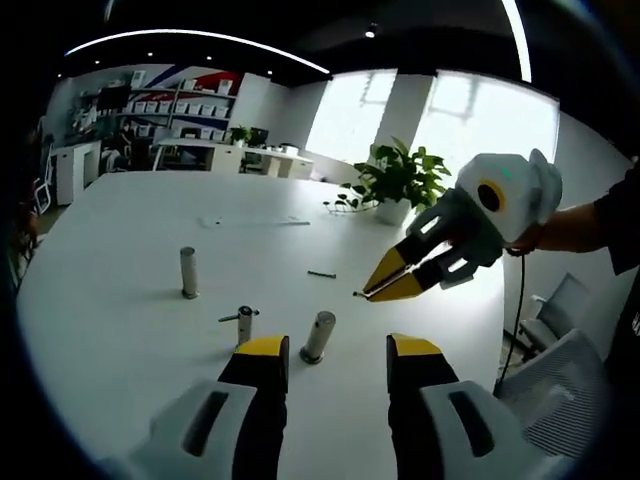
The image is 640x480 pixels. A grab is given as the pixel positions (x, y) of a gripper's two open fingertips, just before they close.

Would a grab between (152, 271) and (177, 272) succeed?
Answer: No

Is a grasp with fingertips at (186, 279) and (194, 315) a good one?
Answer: No

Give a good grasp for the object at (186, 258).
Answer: [[173, 273], [204, 271]]

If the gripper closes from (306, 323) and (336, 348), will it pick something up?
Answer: Yes

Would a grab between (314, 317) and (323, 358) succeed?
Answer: Yes

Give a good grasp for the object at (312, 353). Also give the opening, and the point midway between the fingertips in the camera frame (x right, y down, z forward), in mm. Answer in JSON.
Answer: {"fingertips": [[293, 339], [342, 338]], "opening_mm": 53, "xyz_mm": [-14, 96, 197]}

